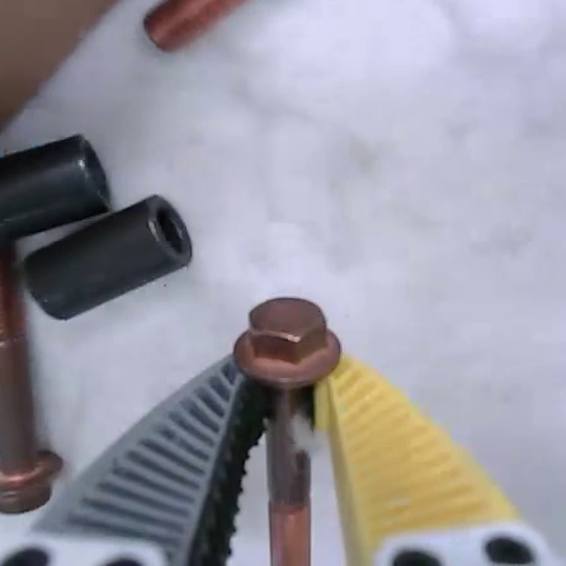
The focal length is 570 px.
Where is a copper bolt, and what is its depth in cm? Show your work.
Position in the image: (17, 482)
Opposite edges: (17, 280), (20, 511)
Size in the image = √((20 - 17)² + (511 - 280)²) = 231 px
Actual size ≈ 5.9 cm
Depth = focal length · actual size / size in the image = 570 · 5.9 / 231 = 14.6 cm
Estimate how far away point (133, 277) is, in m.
0.128
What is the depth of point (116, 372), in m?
0.146
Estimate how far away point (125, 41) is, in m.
0.124
